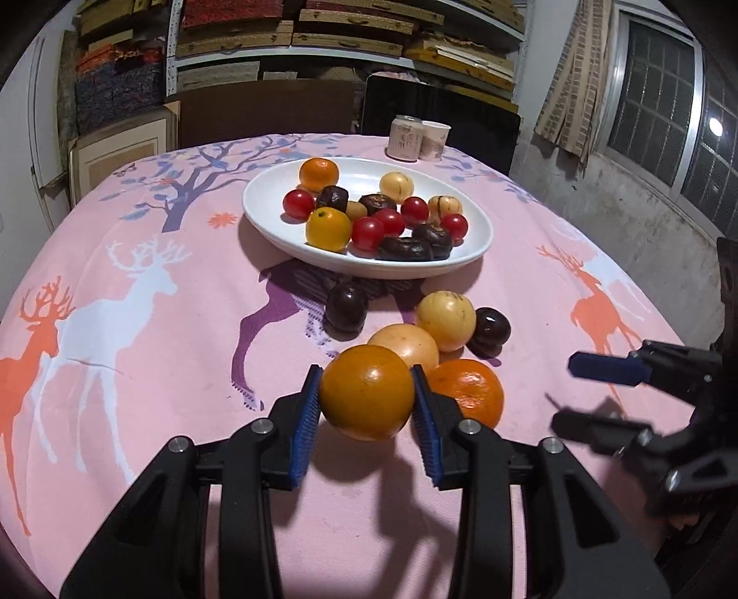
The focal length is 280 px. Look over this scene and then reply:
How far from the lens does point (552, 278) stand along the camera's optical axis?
27.4 cm

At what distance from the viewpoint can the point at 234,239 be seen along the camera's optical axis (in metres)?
0.24

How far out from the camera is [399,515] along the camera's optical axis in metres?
0.11

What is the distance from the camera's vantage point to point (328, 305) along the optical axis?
180mm

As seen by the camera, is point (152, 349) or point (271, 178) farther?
point (271, 178)

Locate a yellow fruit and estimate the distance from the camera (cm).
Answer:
(446, 320), 16.7 cm

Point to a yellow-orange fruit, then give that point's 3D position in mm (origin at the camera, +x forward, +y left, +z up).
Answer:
(368, 399), at (92, -1, -33)

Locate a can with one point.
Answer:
(406, 137)

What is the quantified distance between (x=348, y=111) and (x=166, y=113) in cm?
86.7

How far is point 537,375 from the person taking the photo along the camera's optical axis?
0.18 meters

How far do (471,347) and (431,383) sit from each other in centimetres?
6.7

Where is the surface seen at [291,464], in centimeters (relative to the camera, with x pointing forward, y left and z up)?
(6.5, 2.0, -4.3)

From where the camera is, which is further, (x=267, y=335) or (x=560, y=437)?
(x=267, y=335)

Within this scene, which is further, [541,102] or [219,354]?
[541,102]

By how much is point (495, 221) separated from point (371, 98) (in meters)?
1.09

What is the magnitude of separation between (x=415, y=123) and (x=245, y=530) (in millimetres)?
589

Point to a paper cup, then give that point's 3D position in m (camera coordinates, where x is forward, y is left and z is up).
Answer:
(433,139), at (0.505, -0.143, 0.339)

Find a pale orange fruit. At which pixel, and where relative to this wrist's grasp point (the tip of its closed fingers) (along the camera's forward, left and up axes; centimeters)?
(408,346), offset (2.2, -2.4, 1.1)

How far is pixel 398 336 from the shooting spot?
0.16m

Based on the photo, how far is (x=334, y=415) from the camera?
0.319 feet

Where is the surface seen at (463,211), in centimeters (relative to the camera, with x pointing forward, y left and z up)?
(31.1, -11.8, 10.9)

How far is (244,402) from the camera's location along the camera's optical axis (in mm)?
140

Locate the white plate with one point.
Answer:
[267, 202]
